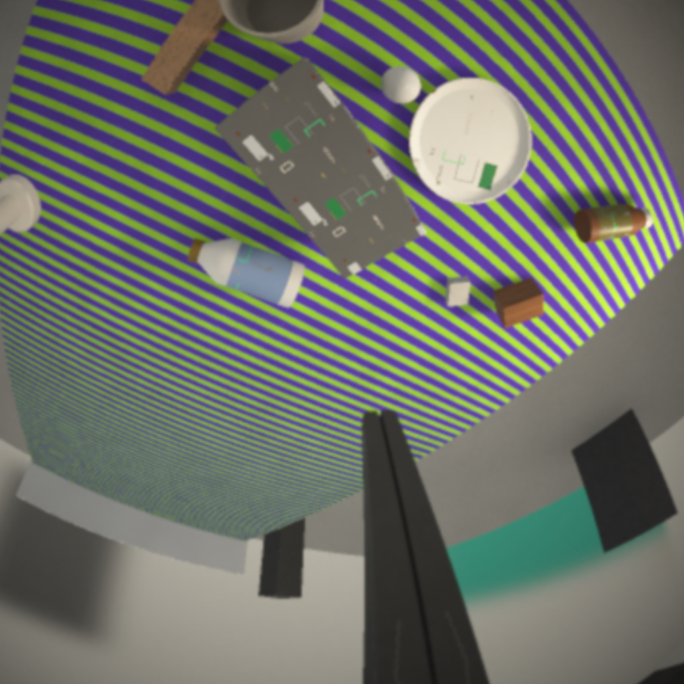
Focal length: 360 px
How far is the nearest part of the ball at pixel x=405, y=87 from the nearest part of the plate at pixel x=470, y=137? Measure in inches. 0.5in.
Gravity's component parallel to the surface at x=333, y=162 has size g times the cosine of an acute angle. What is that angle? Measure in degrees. 90 deg.
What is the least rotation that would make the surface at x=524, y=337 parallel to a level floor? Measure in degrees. 0 deg.
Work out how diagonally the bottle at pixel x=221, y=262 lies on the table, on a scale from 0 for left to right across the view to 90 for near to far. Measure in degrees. 26 deg.
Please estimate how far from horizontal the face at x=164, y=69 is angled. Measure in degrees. 0 deg.
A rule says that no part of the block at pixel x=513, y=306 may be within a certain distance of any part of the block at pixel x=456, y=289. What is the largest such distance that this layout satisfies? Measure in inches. 1.7in.
